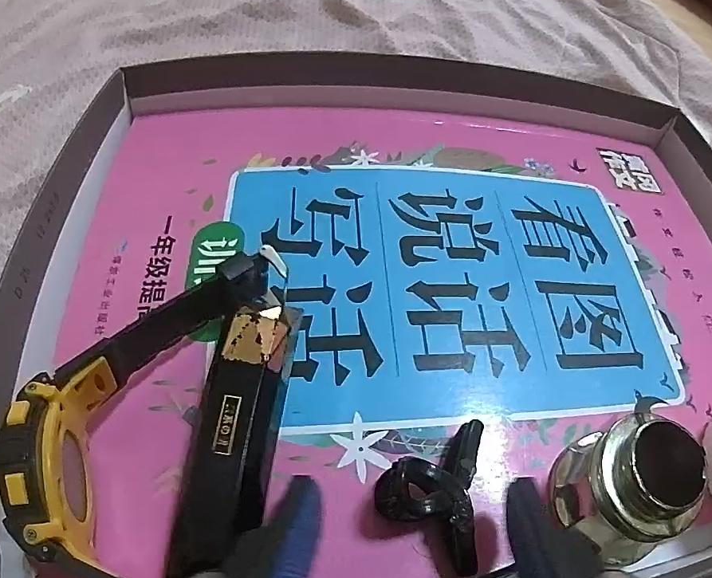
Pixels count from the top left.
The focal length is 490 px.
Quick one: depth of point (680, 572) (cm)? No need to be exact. Close to 9 cm.
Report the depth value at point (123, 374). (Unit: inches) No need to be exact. Close to 5 in.
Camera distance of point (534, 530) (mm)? Estimated at 86 mm.
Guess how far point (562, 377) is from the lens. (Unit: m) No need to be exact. The camera is 0.15 m from point (562, 377).
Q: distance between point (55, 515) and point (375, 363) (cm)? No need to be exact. Approximately 10 cm.
